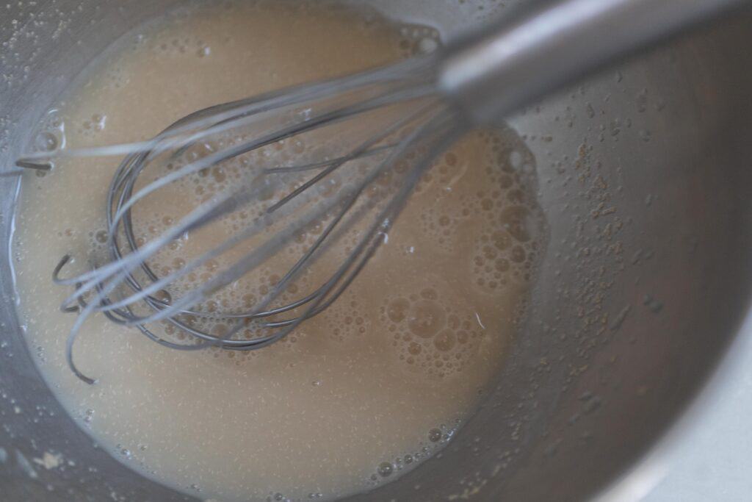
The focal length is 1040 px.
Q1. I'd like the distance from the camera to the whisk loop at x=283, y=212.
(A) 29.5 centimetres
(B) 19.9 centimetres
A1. (A)

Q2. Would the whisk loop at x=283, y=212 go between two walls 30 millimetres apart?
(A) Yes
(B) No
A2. (B)

